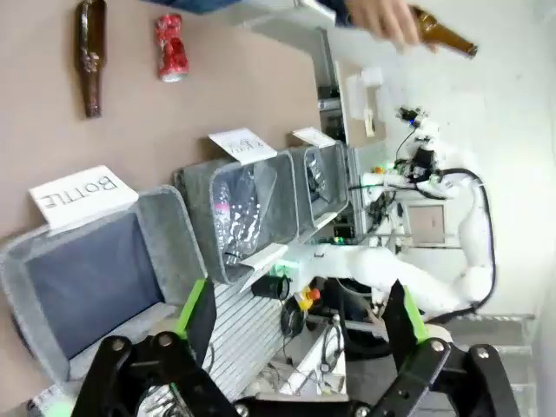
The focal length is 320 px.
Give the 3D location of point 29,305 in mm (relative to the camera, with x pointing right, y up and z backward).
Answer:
(-315, -117, -299)

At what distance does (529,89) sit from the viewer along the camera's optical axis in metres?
2.366

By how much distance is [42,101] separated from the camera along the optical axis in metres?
0.339

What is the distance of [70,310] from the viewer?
377 mm

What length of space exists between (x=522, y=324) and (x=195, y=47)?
450.1cm

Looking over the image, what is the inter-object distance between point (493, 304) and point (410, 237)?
5.928 ft

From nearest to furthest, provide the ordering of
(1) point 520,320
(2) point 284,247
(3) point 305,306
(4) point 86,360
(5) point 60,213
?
(5) point 60,213 → (4) point 86,360 → (2) point 284,247 → (3) point 305,306 → (1) point 520,320

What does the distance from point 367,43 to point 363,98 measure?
1.409 meters

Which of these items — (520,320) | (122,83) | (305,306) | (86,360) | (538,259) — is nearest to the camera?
(86,360)

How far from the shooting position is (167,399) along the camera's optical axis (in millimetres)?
658

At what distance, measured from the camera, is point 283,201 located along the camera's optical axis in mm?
779

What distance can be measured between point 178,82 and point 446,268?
3523mm

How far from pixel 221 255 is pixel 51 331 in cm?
34.3

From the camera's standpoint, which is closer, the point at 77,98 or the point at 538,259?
the point at 77,98

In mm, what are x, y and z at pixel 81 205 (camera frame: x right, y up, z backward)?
(-248, 10, -344)

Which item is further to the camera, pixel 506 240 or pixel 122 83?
pixel 506 240

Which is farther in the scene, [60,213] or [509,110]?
[509,110]

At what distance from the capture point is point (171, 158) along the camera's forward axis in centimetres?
56.0

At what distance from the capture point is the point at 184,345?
10.1 centimetres

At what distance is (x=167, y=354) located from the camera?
0.097 m

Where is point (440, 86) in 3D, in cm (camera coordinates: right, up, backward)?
(172.0, 134.7, -286.3)

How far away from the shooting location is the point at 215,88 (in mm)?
656

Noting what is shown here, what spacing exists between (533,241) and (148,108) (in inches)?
156.97
